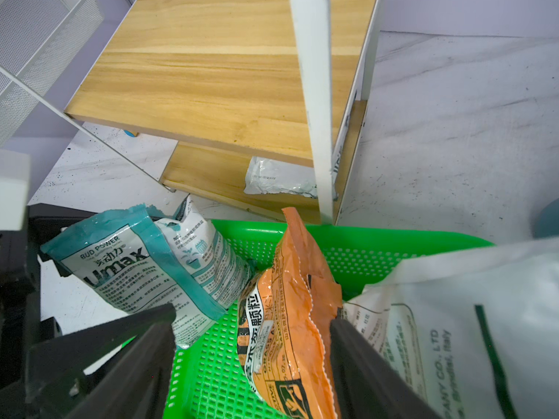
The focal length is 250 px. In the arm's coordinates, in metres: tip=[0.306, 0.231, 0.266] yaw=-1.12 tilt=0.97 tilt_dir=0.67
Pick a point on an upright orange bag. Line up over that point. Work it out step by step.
Upright orange bag: pixel (288, 321)
Where the gripper would land: (288, 333)
Gap right in the picture ≈ 0.000 m
Gap up in the picture ≈ 0.008 m
Picture right, in the arm's axes = (cos(yaw), sin(yaw)) = (cos(-1.12), sin(-1.12)) = (0.436, -0.900)
Picture up, in the arm's axes = (-sin(yaw), cos(yaw)) = (0.900, 0.436)
Move = gap right · picture right + gap up · picture up = 0.000 · (0.436, -0.900) + 0.008 · (0.900, 0.436) = (0.007, 0.003) m
Target = tip + move = (0.306, 0.231) + (0.007, 0.003) = (0.313, 0.234) m
Distance to move = √(0.007² + 0.003²) = 0.008 m
Lined up before the move (within 0.02 m)? 0.008 < 0.02, so yes
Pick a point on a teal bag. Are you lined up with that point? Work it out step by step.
Teal bag: pixel (147, 268)
Where the gripper would land: (288, 333)
Gap right in the picture ≈ -0.120 m
Gap up in the picture ≈ 0.046 m
Picture right, in the arm's axes = (cos(yaw), sin(yaw)) = (cos(-1.12), sin(-1.12)) = (0.436, -0.900)
Picture up, in the arm's axes = (-sin(yaw), cos(yaw)) = (0.900, 0.436)
Move = gap right · picture right + gap up · picture up = -0.120 · (0.436, -0.900) + 0.046 · (0.900, 0.436) = (-0.011, 0.128) m
Target = tip + move = (0.306, 0.231) + (-0.011, 0.128) = (0.295, 0.359) m
Distance to move = √((-0.011)² + 0.128²) = 0.128 m
Lined up (within 0.02 m)? 0.128 ≥ 0.02, so no
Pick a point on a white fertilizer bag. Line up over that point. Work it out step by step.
White fertilizer bag: pixel (277, 177)
Where the gripper would land: (288, 333)
Gap right in the picture ≈ -0.016 m
Gap up in the picture ≈ 0.168 m
Picture right, in the arm's axes = (cos(yaw), sin(yaw)) = (cos(-1.12), sin(-1.12)) = (0.436, -0.900)
Picture up, in the arm's axes = (-sin(yaw), cos(yaw)) = (0.900, 0.436)
Move = gap right · picture right + gap up · picture up = -0.016 · (0.436, -0.900) + 0.168 · (0.900, 0.436) = (0.144, 0.088) m
Target = tip + move = (0.306, 0.231) + (0.144, 0.088) = (0.450, 0.319) m
Distance to move = √(0.144² + 0.088²) = 0.169 m
Lined up before the move (within 0.02 m)? 0.169 ≥ 0.02, so no
